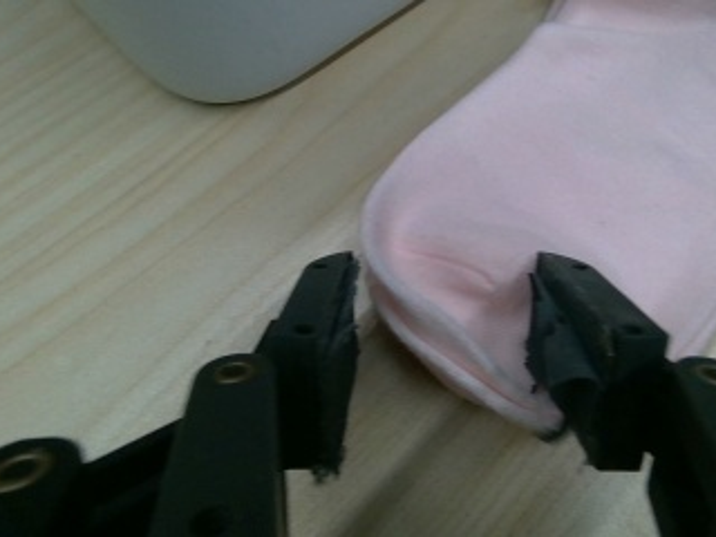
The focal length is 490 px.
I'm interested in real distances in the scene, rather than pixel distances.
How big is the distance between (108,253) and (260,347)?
7.2 cm

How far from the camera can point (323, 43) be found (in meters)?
0.14

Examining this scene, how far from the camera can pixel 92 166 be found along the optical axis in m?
0.14

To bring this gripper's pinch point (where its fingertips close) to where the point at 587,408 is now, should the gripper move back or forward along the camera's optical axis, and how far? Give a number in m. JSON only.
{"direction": "back", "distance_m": 0.042}

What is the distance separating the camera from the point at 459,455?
99 millimetres

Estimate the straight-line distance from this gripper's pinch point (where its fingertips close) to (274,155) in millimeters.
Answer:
61

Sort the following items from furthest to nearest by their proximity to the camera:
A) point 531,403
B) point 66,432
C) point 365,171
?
point 365,171 → point 66,432 → point 531,403

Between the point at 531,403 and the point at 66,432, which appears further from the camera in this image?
the point at 66,432

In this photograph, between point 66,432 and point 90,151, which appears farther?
point 90,151

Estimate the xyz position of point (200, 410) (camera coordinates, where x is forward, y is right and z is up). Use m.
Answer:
(0.062, -0.019, -0.018)

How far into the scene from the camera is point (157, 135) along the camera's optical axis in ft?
0.46

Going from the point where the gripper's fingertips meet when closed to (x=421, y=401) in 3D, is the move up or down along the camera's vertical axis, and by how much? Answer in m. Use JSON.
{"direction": "down", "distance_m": 0.023}

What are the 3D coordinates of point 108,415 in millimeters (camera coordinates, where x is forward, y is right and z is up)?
(109, -54, -32)

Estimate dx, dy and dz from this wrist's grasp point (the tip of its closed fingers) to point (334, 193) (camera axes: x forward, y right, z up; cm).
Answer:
(1.6, -2.6, 2.6)

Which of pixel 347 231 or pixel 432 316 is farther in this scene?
pixel 347 231

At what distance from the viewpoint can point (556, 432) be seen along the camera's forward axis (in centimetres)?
9.5

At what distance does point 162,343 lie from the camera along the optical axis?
11.5 centimetres

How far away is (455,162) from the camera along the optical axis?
10.4 centimetres

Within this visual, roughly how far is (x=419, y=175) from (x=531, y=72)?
45 mm

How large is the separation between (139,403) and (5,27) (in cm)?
13.1

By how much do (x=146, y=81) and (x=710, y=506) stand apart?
6.37 inches

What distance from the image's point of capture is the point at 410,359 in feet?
0.35

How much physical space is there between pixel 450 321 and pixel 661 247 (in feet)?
0.15

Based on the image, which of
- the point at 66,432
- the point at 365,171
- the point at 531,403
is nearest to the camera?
the point at 531,403

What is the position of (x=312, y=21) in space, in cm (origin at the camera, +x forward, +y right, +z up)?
(12.8, -1.2, 6.5)

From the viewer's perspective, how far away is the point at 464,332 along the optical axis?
0.09 meters
